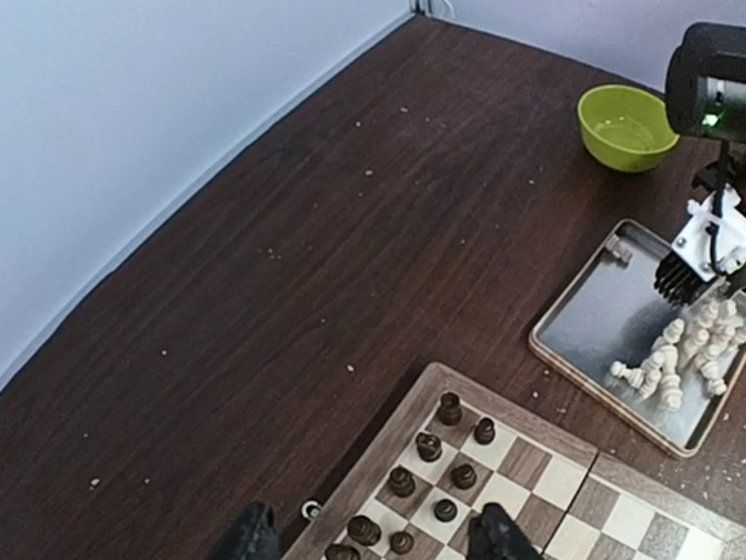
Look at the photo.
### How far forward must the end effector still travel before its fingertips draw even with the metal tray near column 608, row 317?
approx. 29.4 centimeters

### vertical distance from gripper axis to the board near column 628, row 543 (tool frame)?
down by 20.3 centimeters

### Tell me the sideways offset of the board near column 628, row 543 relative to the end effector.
right by 17.3 centimeters

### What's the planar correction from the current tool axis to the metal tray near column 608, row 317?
right by 20.3 centimeters; down by 12.8 centimeters

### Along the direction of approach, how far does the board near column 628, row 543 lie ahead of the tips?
approx. 11.8 centimeters

